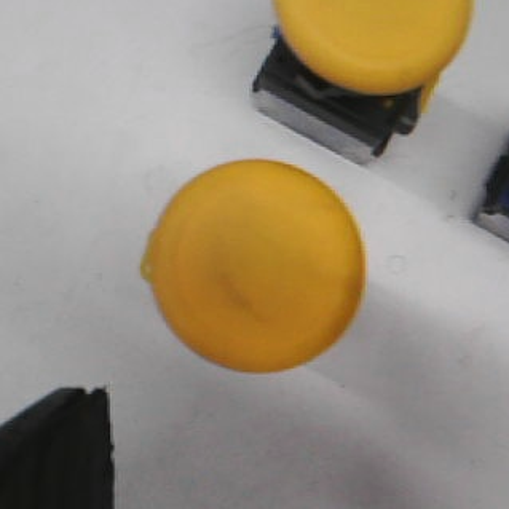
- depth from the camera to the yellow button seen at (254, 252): 13.9 centimetres
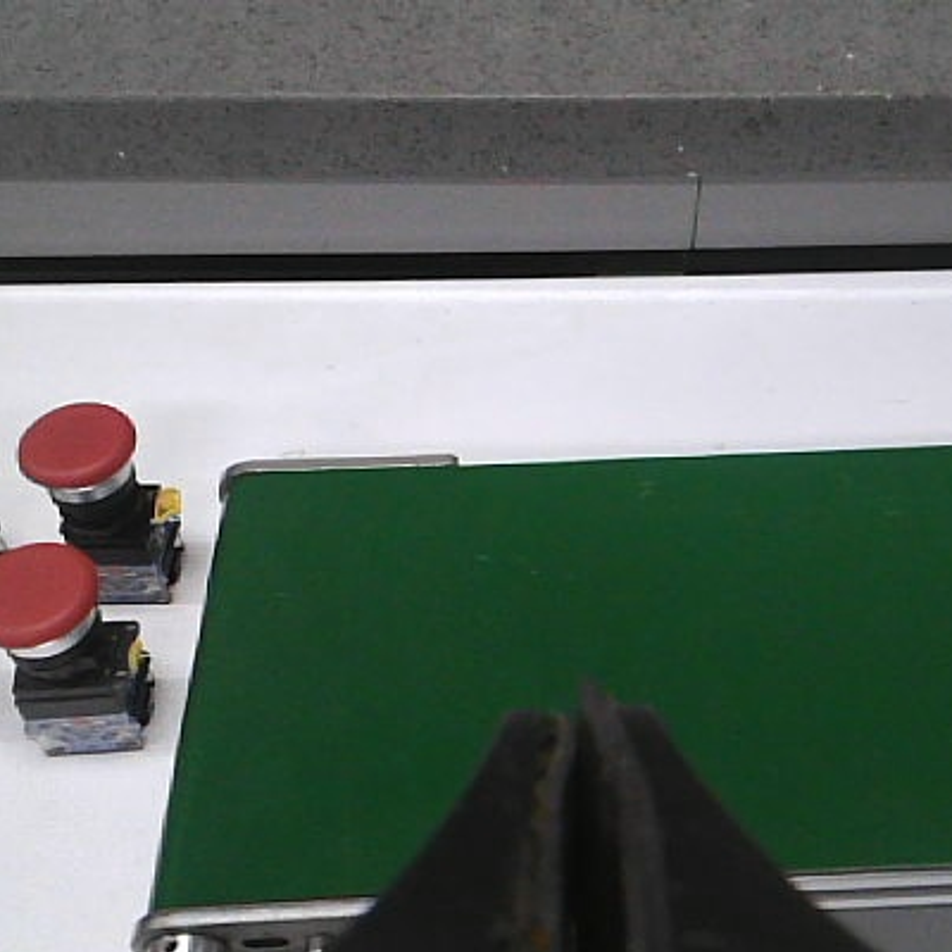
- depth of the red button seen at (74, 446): 39.0 centimetres
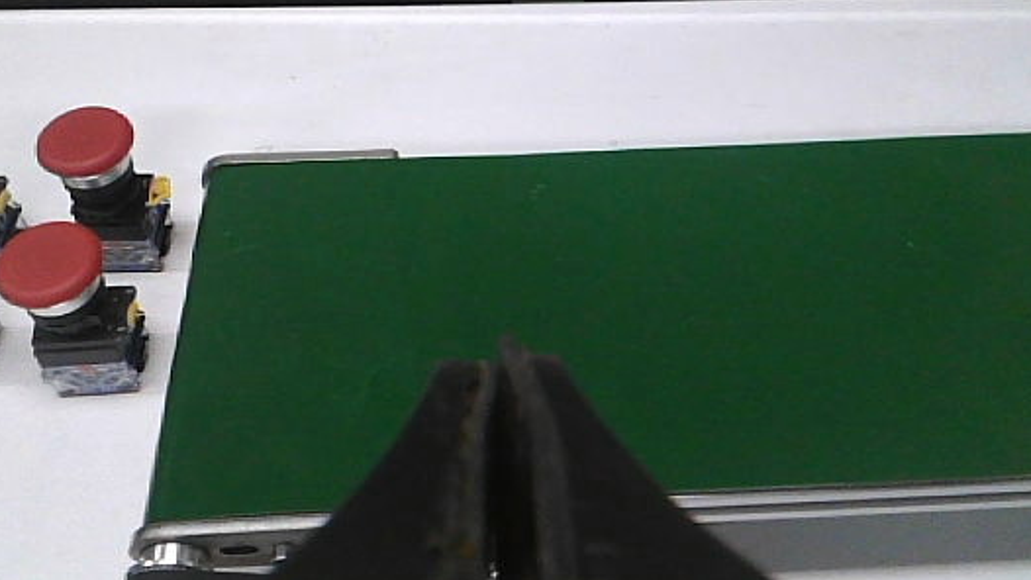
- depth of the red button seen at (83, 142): 39.2 centimetres
